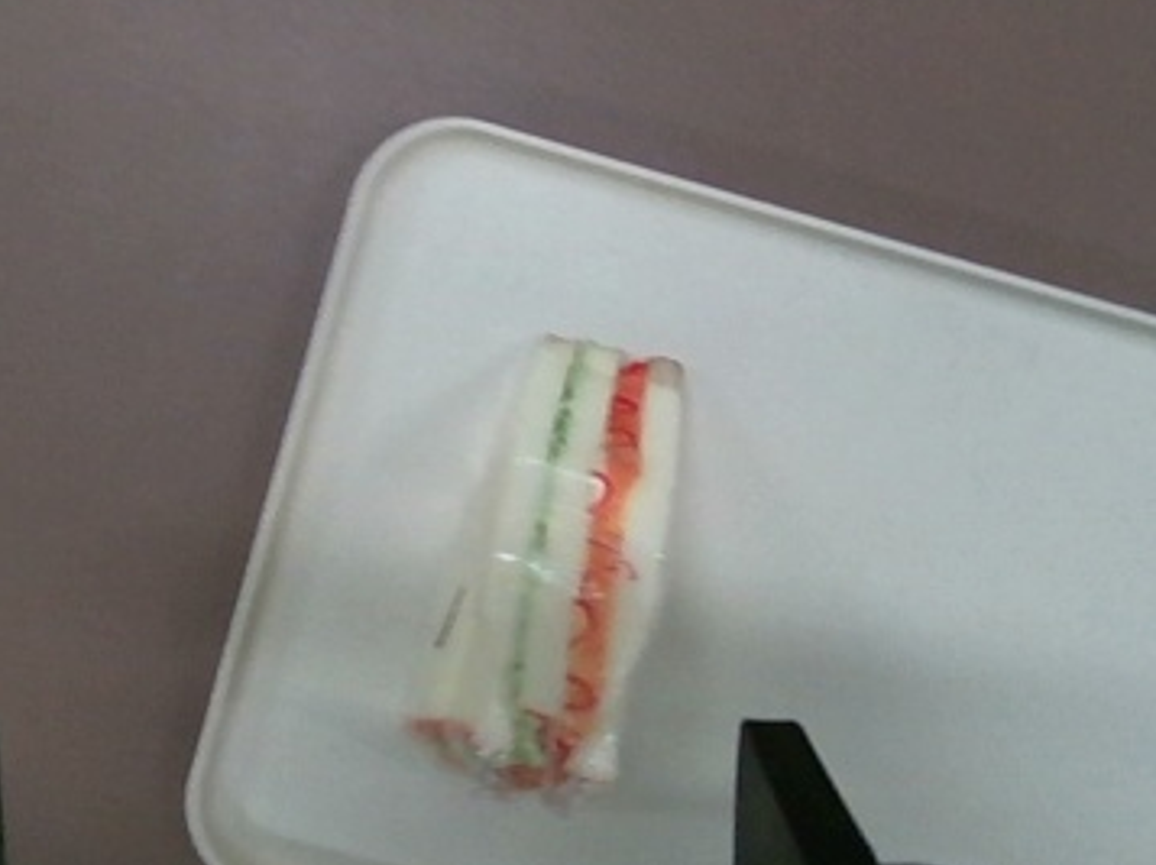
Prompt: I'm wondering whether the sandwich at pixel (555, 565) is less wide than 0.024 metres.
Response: no

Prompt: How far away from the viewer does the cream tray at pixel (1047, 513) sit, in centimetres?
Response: 41.6 centimetres.

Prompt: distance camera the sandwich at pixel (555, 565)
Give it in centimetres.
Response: Its depth is about 35.2 centimetres.

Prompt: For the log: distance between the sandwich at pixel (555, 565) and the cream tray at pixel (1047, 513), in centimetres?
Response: Close to 18.0 centimetres.

